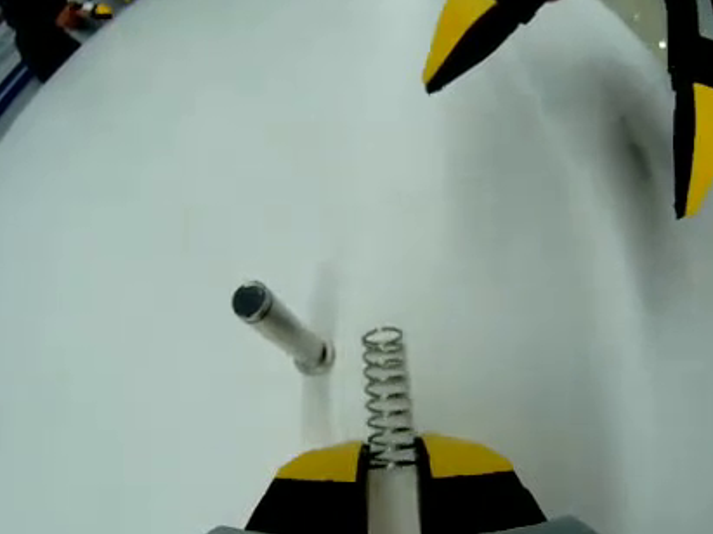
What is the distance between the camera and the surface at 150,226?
about 20.6 centimetres
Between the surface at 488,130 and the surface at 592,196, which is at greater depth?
the surface at 488,130
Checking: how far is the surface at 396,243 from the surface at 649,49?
about 31.6 centimetres
